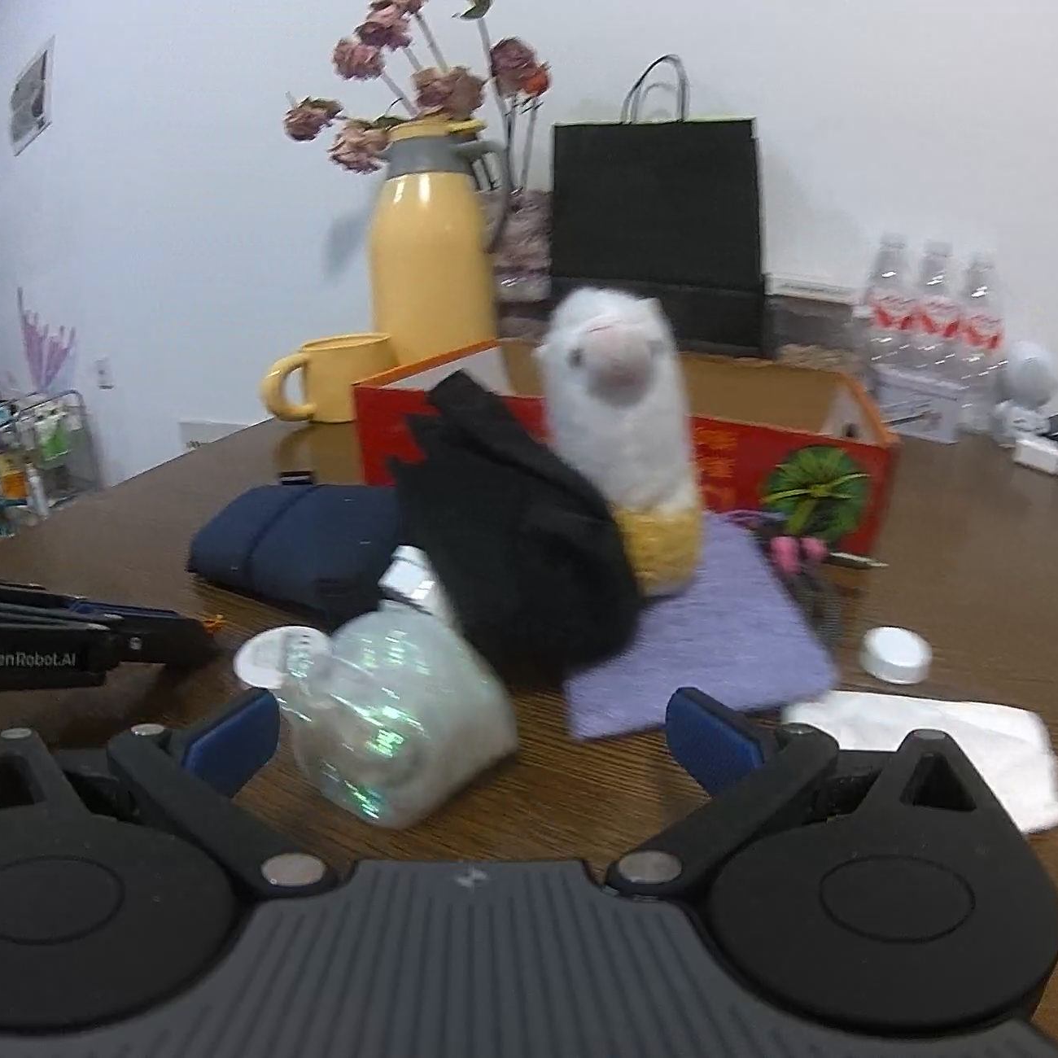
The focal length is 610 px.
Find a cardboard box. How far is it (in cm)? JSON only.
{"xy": [799, 442], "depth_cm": 26.9}
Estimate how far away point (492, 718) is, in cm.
16.6
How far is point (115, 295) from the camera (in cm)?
128.5
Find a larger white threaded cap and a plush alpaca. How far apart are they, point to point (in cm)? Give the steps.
Larger white threaded cap: pixel (894, 655), depth ≈ 20.1 cm
Plush alpaca: pixel (609, 361), depth ≈ 18.6 cm
Difference in the image plane ≈ 16.4 cm
Depth difference = 20.1 - 18.6 = 1.5 cm
Total distance = √(difference in the image plane² + depth difference²) = √(16.4² + 1.5²) = 16.5 cm
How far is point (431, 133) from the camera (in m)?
0.534
